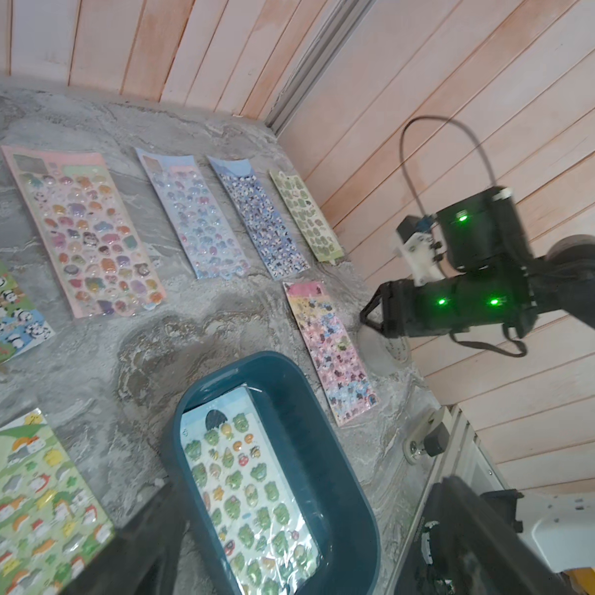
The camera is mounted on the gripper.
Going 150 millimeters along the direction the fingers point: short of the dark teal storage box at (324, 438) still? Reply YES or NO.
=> YES.
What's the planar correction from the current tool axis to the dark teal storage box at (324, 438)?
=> 14 millimeters right, 207 millimeters down.
